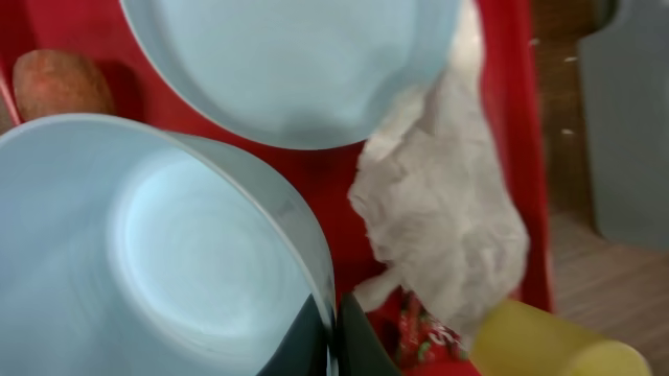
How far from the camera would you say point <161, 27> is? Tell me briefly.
About 17.6 cm.

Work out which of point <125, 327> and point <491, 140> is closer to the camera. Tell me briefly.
That's point <125, 327>.

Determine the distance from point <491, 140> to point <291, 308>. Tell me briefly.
Roughly 16.5 cm in a straight line.

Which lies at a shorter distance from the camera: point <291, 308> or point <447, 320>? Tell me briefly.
I'd say point <291, 308>.

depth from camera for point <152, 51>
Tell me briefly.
Somewhere near 16.6 cm.

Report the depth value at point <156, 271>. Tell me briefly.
Around 13.9 cm.

